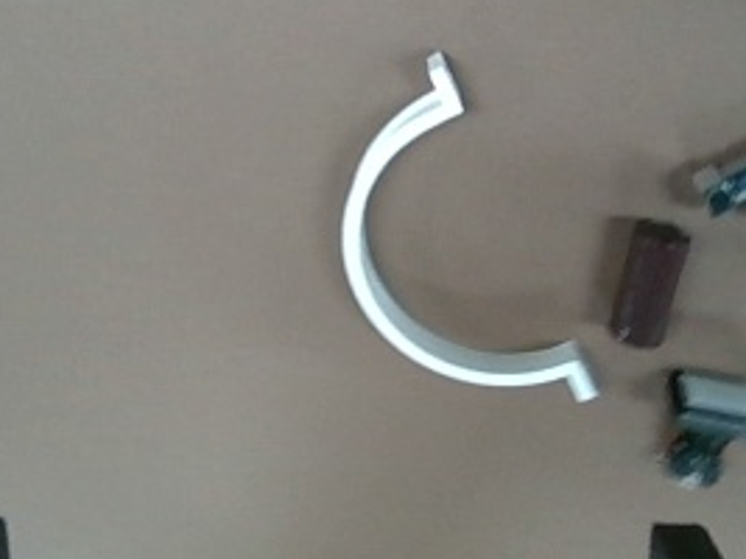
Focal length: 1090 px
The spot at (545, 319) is 0.000 metres above the table.
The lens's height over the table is 0.526 metres.
